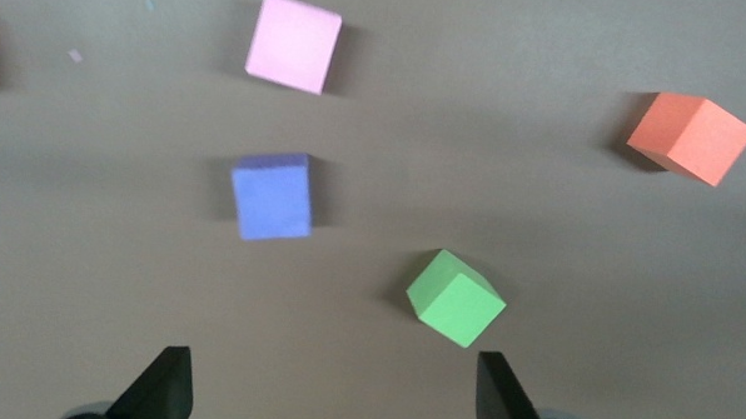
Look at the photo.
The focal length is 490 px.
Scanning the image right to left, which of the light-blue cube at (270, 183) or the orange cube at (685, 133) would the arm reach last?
the light-blue cube

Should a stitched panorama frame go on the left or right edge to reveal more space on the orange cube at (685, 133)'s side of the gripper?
right

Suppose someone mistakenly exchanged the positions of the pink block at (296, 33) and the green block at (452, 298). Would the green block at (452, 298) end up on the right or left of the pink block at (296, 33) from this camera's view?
left

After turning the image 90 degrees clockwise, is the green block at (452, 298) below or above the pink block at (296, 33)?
below

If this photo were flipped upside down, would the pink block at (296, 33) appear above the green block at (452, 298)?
no

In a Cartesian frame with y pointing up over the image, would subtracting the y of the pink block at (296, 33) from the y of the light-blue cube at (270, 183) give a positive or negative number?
negative

